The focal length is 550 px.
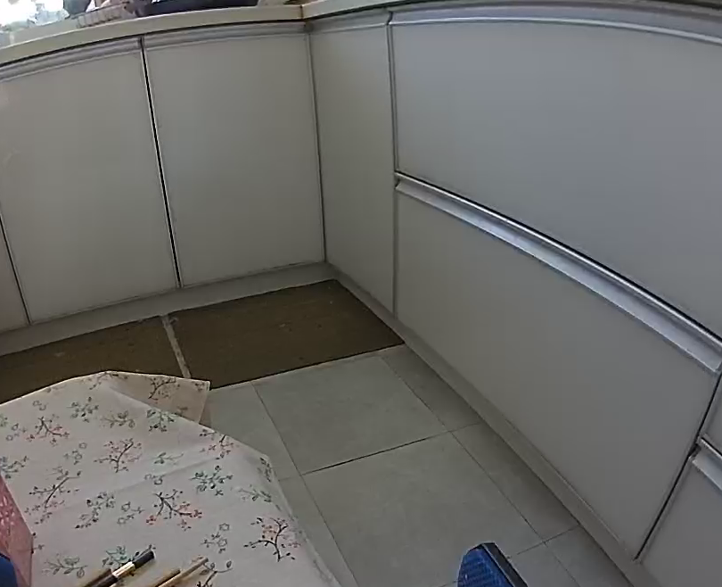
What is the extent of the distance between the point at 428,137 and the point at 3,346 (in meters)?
1.150

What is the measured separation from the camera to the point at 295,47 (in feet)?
4.201

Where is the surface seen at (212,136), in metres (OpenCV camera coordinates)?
(-0.342, -0.391, 1.274)

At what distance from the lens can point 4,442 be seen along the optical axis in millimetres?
537

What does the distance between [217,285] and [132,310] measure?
23.9 cm

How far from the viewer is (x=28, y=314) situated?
1.214 metres

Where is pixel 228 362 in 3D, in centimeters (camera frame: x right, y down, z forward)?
(-29.9, 15.5, 121.3)

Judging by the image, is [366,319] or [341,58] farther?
[366,319]

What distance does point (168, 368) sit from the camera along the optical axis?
119.0 cm

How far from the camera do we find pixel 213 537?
445 mm

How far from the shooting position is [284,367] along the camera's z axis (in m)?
1.198

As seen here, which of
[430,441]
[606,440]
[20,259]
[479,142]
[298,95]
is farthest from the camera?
[298,95]

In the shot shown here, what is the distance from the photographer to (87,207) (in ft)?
3.918

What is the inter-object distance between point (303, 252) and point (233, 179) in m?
0.291

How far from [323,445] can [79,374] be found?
631mm

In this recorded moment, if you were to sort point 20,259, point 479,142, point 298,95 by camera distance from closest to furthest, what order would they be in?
point 479,142
point 20,259
point 298,95

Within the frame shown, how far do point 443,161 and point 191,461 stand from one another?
654 millimetres

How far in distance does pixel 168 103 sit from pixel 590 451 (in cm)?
112.4

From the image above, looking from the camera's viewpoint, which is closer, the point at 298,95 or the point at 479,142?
the point at 479,142

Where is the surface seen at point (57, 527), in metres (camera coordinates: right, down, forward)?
(-0.292, 0.223, 0.439)

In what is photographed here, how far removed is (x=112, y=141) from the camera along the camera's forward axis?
3.824 feet

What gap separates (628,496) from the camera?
0.648 m

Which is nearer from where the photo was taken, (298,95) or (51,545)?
(51,545)
